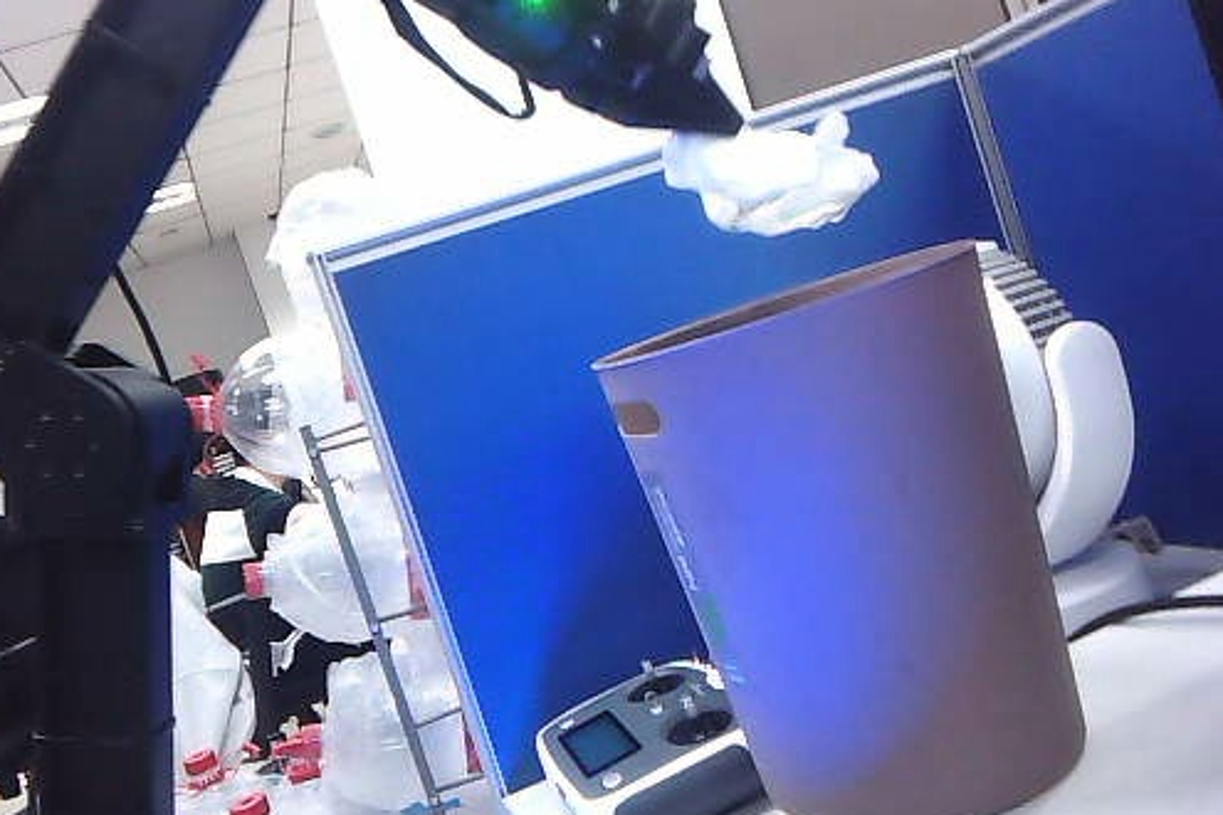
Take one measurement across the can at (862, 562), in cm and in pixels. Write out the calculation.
Physical span: about 16.6 cm
Edges: (698, 615), (1034, 507)
Span in pixels = sqrt((1034 - 698)^2 + (615 - 507)^2) = 353 px
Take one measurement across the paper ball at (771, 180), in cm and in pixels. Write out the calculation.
Physical span: about 5.0 cm
Edges: (764, 129), (780, 232)
Span in pixels = sqrt((780 - 764)^2 + (232 - 129)^2) = 104 px
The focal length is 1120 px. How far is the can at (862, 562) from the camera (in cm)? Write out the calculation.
Depth = focal length * physical span / span in pixels = 1120 * 16.6 / 353 = 52.7 cm
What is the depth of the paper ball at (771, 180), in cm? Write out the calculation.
Depth = focal length * physical span / span in pixels = 1120 * 5.0 / 104 = 53.8 cm
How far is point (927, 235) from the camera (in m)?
0.981
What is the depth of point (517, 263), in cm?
88.9
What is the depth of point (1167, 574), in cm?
87.1
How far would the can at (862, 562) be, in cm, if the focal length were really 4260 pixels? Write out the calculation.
Depth = focal length * physical span / span in pixels = 4260 * 16.6 / 353 = 200.3 cm
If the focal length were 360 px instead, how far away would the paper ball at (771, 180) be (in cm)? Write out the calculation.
Depth = focal length * physical span / span in pixels = 360 * 5.0 / 104 = 17.3 cm
